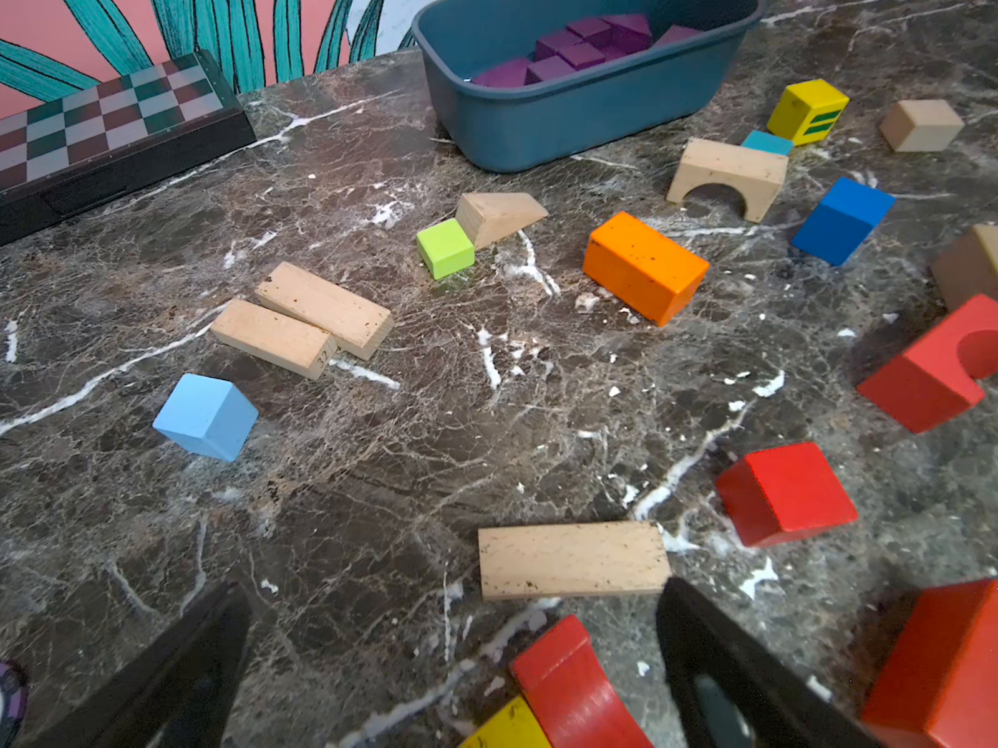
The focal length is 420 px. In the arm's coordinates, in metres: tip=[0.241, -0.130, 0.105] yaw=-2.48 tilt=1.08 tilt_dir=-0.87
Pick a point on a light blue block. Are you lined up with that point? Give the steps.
Light blue block: at (208, 414)
Spot straight below the gripper: (467, 635)
Error right in the image ≈ -0.122 m
Error up in the image ≈ 0.085 m
Image right, in the arm's axes = (cos(yaw), sin(yaw)) = (cos(-2.48), sin(-2.48)) = (-0.789, -0.614)
Image up, in the arm's axes = (-sin(yaw), cos(yaw)) = (0.614, -0.789)
Move = error right * image right + error up * image up = -0.122 * (-0.789, -0.614) + 0.085 * (0.614, -0.789) = (0.148, 0.008) m
New position = tip + move = (0.241, -0.130) + (0.148, 0.008) = (0.389, -0.122) m
Distance to move = sqrt(0.148^2 + 0.008^2) = 0.148 m
Lined up (within 0.02 m)? 0.148 >= 0.02, so no
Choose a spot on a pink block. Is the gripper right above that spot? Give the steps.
Pink block: at (582, 55)
Spot straight below the gripper: (467, 635)
Error right in the image ≈ 0.108 m
Error up in the image ≈ 0.385 m
Image right, in the arm's axes = (cos(yaw), sin(yaw)) = (cos(-2.48), sin(-2.48)) = (-0.789, -0.614)
Image up, in the arm's axes = (-sin(yaw), cos(yaw)) = (0.614, -0.789)
Move = error right * image right + error up * image up = 0.108 * (-0.789, -0.614) + 0.385 * (0.614, -0.789) = (0.151, -0.370) m
New position = tip + move = (0.241, -0.130) + (0.151, -0.370) = (0.392, -0.500) m
Distance to move = sqrt(0.151^2 + (-0.370)^2) = 0.400 m
Lined up (within 0.02 m)? 0.400 >= 0.02, so no
